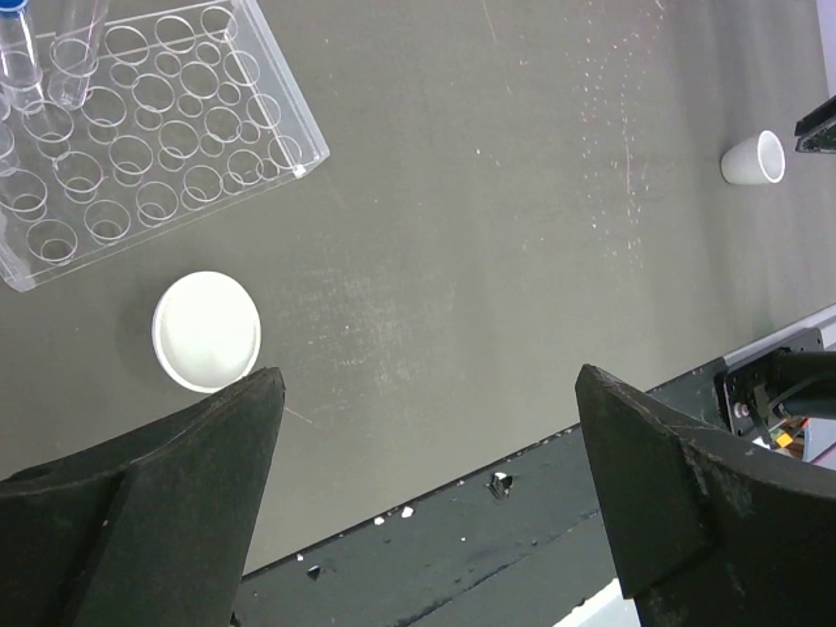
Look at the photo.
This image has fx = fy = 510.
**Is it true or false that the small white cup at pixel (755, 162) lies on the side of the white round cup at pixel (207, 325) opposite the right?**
false

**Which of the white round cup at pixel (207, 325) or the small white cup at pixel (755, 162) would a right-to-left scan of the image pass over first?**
the small white cup

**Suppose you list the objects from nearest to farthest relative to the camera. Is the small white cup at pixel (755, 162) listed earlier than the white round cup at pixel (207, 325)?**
no

